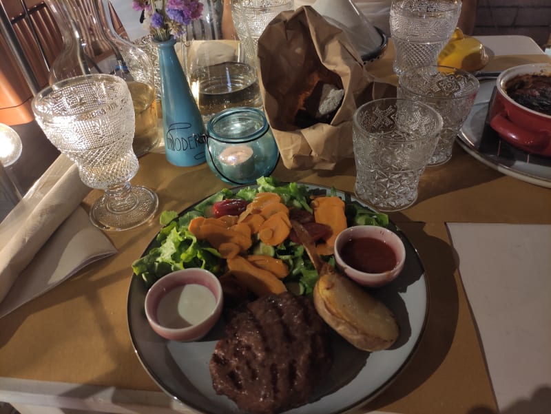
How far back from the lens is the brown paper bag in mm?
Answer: 663 millimeters
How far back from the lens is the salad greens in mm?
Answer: 528 millimeters
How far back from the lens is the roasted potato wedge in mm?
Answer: 467 millimeters
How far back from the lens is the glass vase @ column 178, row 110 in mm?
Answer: 646 millimeters
